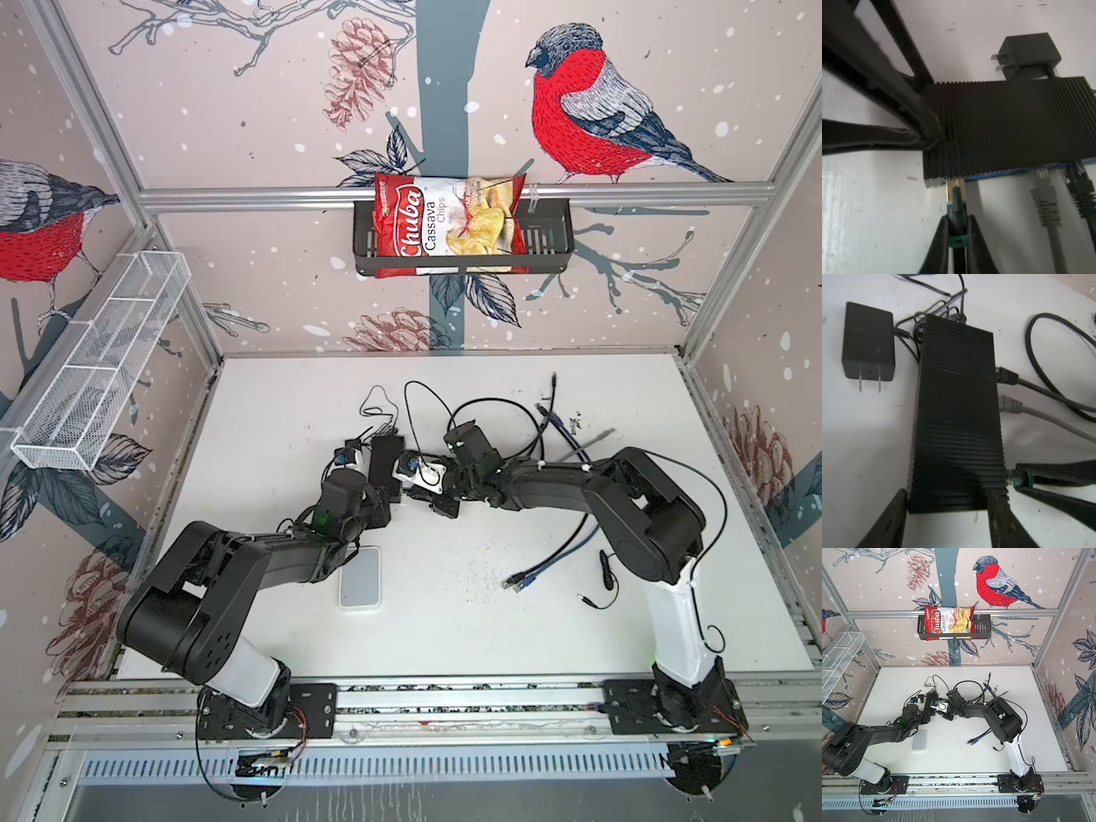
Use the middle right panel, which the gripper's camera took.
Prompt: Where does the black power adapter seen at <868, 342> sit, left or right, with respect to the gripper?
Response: left

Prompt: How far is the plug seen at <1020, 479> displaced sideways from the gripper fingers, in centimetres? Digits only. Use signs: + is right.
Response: +5.9

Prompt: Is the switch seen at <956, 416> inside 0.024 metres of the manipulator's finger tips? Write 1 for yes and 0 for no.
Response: 0

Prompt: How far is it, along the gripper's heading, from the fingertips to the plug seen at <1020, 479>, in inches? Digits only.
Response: 0.8

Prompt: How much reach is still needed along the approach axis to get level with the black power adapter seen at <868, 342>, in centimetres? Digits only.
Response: 5.7

